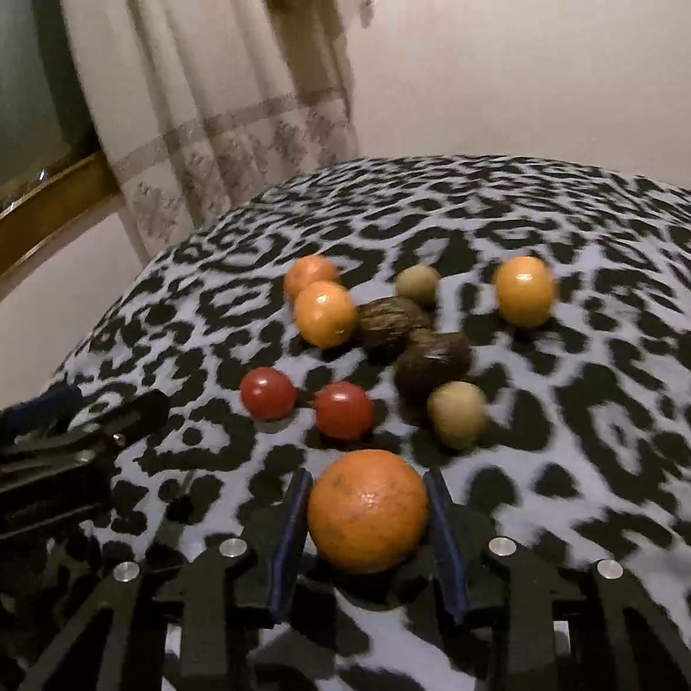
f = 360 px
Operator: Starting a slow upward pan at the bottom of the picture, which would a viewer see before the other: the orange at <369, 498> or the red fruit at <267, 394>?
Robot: The orange
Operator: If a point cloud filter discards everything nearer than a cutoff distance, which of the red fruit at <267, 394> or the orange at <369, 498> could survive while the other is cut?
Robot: The red fruit
